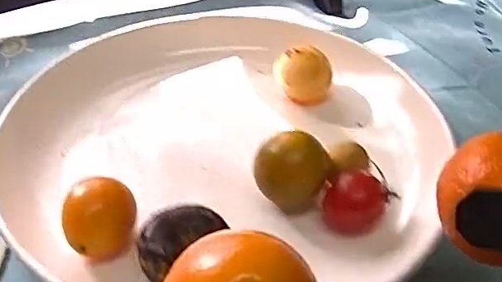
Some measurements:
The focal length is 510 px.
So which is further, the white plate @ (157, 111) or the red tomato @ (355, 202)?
The white plate is further away.
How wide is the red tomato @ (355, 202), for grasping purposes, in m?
Maybe 0.032 metres.
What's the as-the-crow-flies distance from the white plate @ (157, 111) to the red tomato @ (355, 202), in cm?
approx 14.6 centimetres
